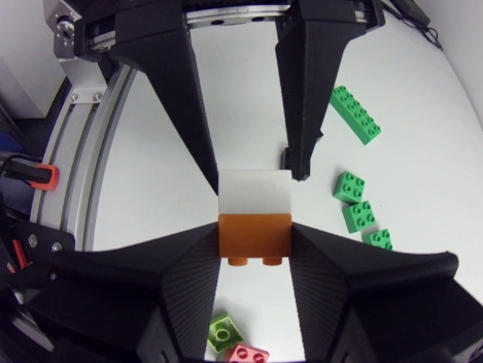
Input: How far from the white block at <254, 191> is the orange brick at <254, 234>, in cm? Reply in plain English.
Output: The actual distance between the orange brick at <254, 234> and the white block at <254, 191> is close to 1.8 centimetres.
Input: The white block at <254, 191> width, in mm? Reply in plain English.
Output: The real-world width of the white block at <254, 191> is close to 18 millimetres.
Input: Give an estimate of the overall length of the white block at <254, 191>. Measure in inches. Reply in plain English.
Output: Tip to tip, the white block at <254, 191> measures about 1.2 inches.
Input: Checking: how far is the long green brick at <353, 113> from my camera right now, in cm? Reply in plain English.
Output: In camera coordinates, the long green brick at <353, 113> has a depth of 31.7 centimetres.
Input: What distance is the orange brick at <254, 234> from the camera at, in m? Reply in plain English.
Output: The orange brick at <254, 234> has a depth from the camera of 0.096 metres.
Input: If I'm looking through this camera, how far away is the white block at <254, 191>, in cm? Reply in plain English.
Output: The camera is separated from the white block at <254, 191> by 9.9 centimetres.
